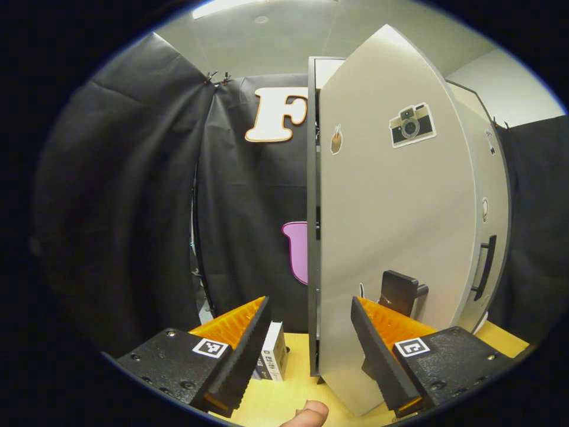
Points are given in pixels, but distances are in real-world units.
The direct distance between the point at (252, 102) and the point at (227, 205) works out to 48.3cm.
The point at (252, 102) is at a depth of 65.2cm.
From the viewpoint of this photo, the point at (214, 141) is 66.3cm away.
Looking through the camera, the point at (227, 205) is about 67.4cm away.
